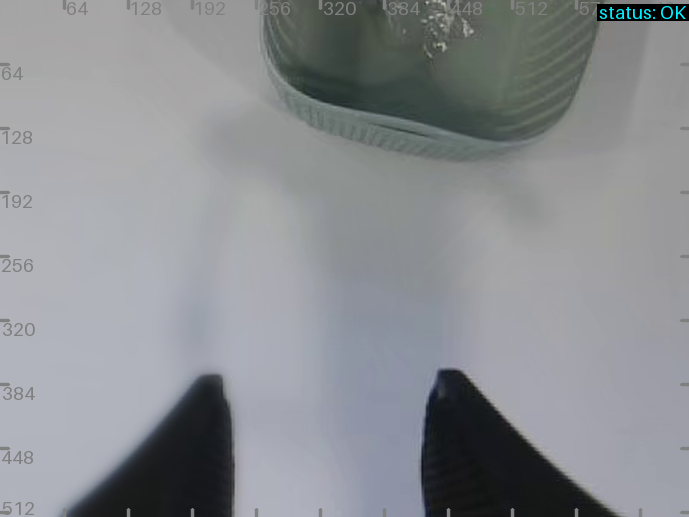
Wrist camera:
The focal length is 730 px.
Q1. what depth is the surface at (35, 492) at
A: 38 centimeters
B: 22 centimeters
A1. A

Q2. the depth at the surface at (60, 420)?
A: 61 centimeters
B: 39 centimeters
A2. B

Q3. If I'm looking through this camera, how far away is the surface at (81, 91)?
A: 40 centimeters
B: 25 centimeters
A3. A

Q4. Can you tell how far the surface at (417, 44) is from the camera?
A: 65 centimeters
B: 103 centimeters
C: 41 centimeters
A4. C

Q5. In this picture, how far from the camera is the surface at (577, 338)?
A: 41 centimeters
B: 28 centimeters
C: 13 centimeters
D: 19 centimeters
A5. A

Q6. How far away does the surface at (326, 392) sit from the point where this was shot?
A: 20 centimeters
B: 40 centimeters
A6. B

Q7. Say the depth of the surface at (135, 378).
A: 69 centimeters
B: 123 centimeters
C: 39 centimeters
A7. C

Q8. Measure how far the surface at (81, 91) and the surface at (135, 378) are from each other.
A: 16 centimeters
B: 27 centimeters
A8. A

